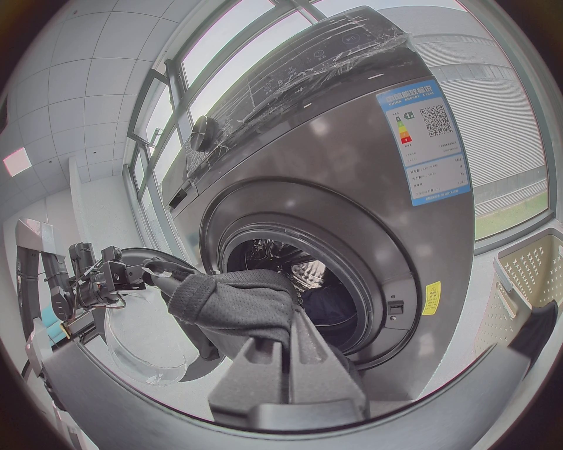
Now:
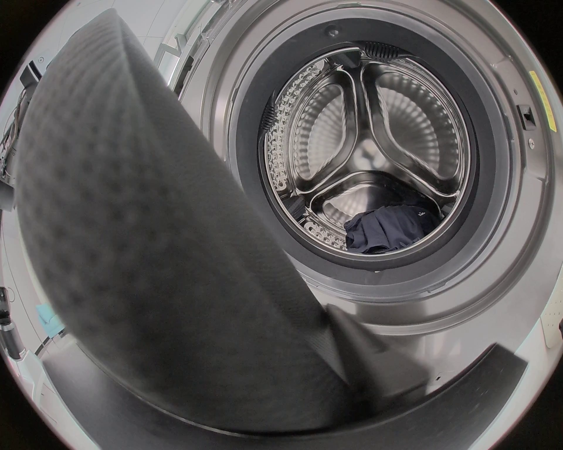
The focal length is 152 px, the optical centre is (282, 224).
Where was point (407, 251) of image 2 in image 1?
[329, 327]
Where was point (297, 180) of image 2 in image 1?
[271, 247]
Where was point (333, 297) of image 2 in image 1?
hidden
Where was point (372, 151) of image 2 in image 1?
hidden
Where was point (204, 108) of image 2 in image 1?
[201, 236]
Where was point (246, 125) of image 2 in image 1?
[232, 259]
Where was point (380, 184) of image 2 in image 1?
hidden
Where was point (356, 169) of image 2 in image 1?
hidden
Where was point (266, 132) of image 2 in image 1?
[245, 251]
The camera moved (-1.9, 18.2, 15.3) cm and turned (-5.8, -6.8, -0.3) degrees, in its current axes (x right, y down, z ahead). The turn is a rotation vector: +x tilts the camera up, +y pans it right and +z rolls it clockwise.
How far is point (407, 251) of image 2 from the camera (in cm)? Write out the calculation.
Match in image 1: (329, 327)
Lens distortion: too large to triangulate
Estimated depth ≈ 17.1 cm
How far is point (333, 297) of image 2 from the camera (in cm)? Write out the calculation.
Match in image 1: hidden, so can't triangulate
Estimated depth ≈ 19.5 cm
